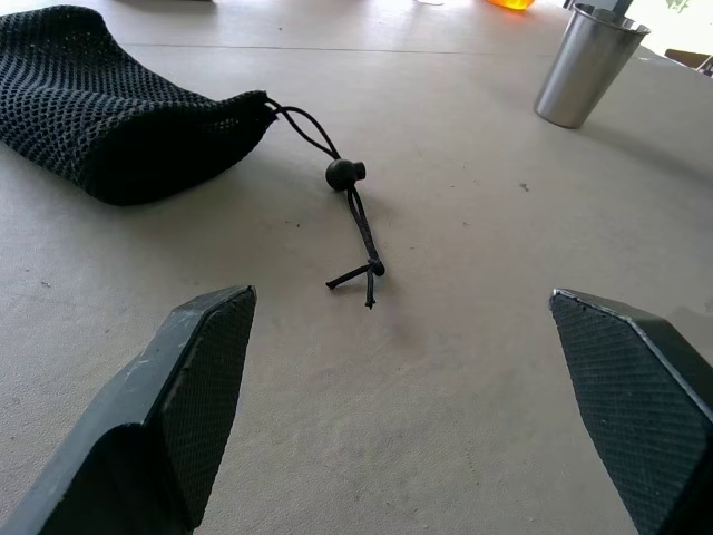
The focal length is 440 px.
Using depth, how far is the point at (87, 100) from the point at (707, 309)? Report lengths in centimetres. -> About 34.7 centimetres apart.
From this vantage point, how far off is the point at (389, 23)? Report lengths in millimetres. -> The depth is 510 millimetres.
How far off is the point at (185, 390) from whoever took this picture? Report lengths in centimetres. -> About 6.5 centimetres.
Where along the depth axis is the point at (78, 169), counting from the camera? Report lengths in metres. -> Depth: 0.184 metres.
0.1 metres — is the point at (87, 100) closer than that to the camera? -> no
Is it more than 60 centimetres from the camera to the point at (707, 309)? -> no
